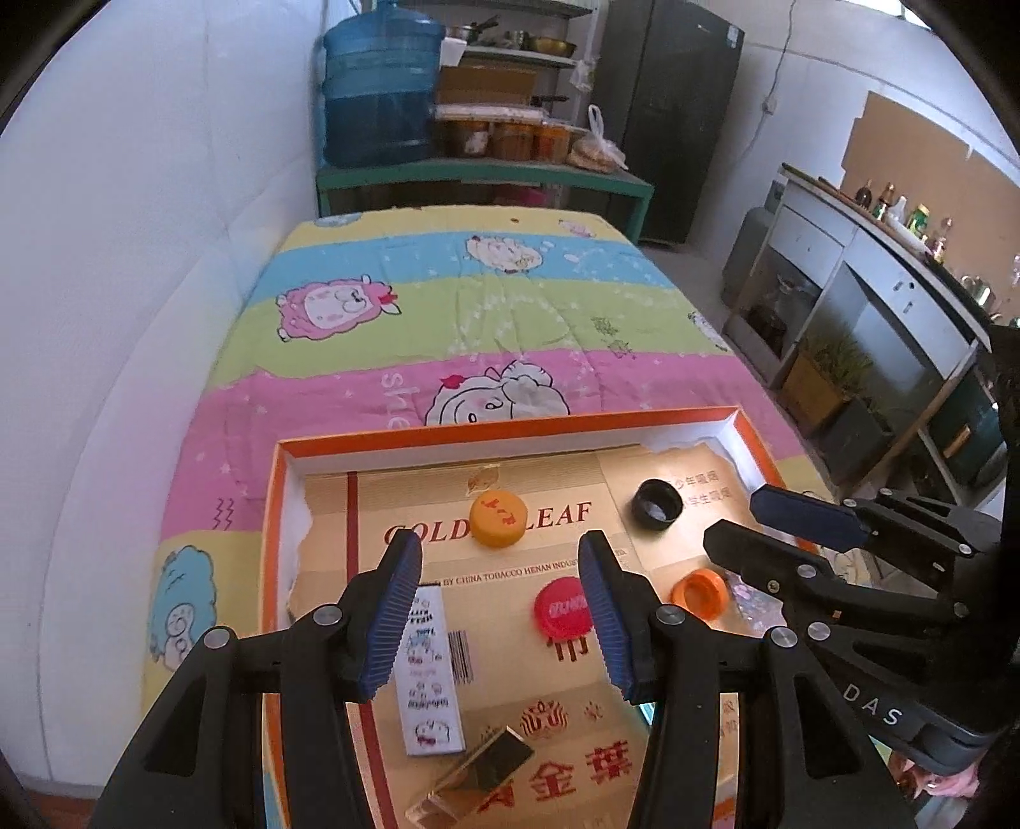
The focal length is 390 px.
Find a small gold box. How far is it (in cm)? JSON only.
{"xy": [475, 775], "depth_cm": 11.2}
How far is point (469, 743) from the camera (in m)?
0.133
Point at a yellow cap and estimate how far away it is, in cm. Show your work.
Pixel: (498, 520)
Endpoints: (468, 518), (526, 518)
Size in the image = 526 − 468 = 58 px
True size ≈ 2.9 cm
Distance from the camera = focal length × true size / size in the image = 390 × 2.9 / 58 = 19.5 cm
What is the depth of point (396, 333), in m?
0.304
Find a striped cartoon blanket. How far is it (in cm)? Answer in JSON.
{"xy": [447, 319], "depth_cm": 32.3}
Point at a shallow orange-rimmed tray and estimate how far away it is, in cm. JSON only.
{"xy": [756, 440], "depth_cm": 23.2}
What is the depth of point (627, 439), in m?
0.244
